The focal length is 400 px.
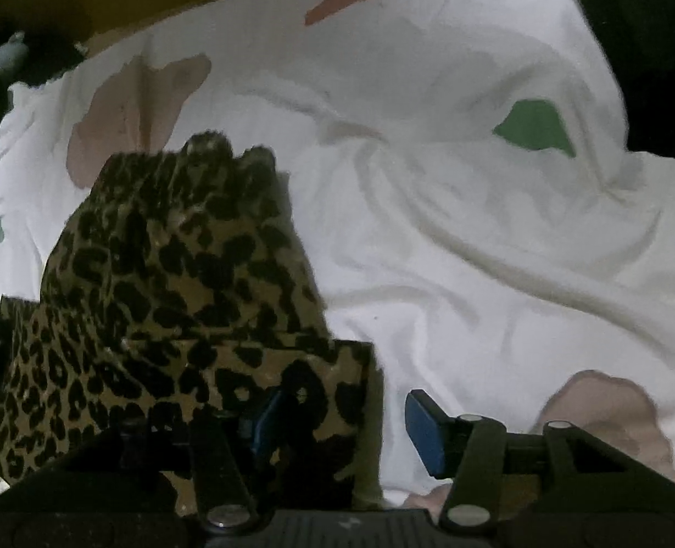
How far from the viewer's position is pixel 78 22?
21.51 inches

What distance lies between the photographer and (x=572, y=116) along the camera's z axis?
20.0 cm

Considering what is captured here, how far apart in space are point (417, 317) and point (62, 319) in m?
0.223

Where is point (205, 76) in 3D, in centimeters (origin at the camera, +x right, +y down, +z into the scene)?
(-11.7, -17.7, 32.6)

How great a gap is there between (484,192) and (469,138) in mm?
39

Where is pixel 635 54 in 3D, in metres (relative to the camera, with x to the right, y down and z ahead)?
(0.185, -0.144, 0.182)

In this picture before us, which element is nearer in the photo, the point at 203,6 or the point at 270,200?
the point at 270,200

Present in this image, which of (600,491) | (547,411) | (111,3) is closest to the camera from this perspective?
(600,491)

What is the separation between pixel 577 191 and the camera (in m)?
0.182

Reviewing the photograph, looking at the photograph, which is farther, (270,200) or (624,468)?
(270,200)

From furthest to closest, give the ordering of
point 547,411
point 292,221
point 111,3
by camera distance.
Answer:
point 111,3, point 292,221, point 547,411

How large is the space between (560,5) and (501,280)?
24.8cm

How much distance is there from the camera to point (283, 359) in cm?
17.0

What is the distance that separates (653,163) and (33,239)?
49.4cm

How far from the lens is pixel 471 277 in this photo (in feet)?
0.605

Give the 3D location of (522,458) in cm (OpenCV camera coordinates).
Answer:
(3.9, 3.8, 7.5)

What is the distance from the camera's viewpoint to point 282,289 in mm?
190

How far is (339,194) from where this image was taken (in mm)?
228

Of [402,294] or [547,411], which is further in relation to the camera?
[402,294]

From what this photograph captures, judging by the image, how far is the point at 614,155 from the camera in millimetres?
177

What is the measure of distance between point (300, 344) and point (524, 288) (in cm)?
10.2

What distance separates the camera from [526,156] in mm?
202

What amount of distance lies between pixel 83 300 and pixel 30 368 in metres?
0.087
